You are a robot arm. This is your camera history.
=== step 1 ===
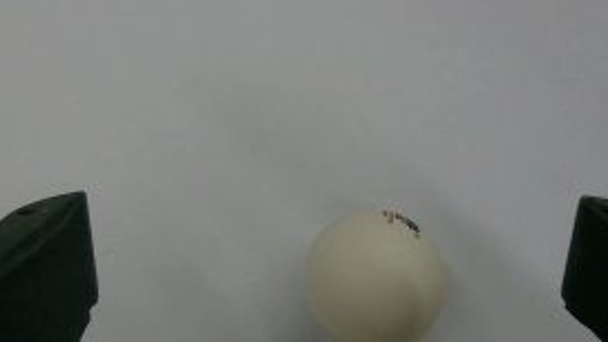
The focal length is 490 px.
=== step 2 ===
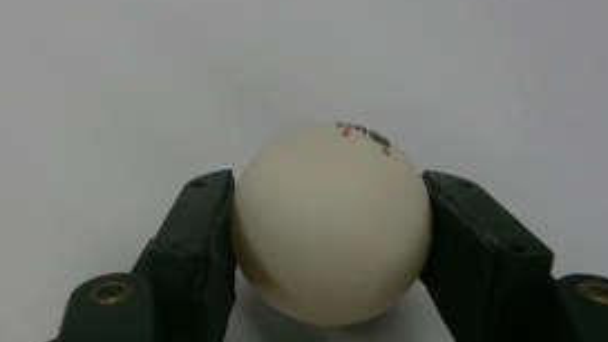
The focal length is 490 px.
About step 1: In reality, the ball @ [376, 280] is 3.9 cm wide.
